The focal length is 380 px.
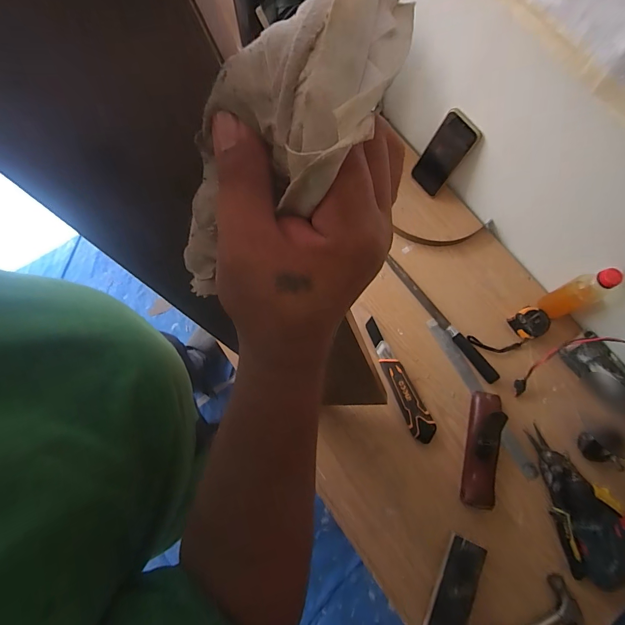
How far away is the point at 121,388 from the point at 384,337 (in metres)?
0.53

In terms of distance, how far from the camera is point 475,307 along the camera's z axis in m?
0.77

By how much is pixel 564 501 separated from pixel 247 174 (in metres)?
0.77

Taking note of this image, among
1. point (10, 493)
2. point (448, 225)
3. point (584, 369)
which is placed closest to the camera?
point (10, 493)

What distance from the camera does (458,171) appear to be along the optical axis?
77.3 centimetres

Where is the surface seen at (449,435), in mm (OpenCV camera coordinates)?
(245, 219, 675)

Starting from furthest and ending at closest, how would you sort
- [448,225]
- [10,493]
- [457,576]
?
[448,225] > [457,576] > [10,493]

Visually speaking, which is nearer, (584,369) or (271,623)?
(271,623)

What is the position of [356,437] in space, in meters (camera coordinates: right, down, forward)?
(0.081, 0.228, 0.689)

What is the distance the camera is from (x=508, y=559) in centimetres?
61.5

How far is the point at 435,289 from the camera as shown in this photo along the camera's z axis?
781mm

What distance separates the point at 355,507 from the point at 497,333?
42.4 cm

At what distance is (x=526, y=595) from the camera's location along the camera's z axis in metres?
0.61

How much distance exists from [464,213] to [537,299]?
233 mm

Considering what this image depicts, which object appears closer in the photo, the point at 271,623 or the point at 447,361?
the point at 271,623

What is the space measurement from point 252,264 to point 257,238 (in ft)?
0.04

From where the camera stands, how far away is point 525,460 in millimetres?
680

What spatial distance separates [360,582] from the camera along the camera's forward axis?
44.81 inches

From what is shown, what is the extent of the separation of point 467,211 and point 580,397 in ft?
1.41

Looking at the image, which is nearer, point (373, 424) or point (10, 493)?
point (10, 493)

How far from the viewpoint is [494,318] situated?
76.1 cm

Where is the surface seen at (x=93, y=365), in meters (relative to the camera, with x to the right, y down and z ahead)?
(-0.164, 0.040, 0.283)

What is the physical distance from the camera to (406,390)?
696 millimetres
